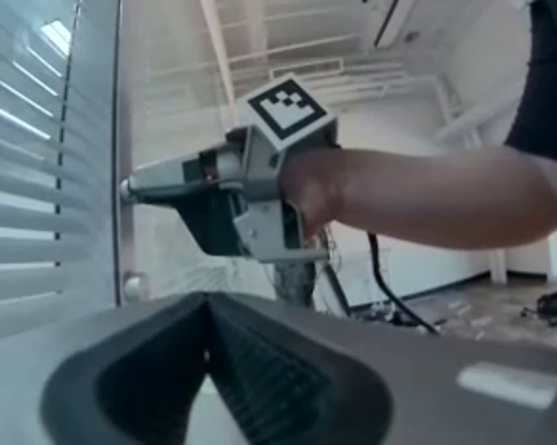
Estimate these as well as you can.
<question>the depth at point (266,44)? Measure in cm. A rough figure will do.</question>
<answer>313 cm.</answer>
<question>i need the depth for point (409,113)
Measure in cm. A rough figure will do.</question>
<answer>380 cm.</answer>
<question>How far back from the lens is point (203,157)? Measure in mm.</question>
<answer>228 mm.</answer>
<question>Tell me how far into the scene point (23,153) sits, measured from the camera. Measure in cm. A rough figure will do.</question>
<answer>14 cm.</answer>
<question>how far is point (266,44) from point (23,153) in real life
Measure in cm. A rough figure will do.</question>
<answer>365 cm.</answer>
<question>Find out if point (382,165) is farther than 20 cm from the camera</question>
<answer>Yes.</answer>
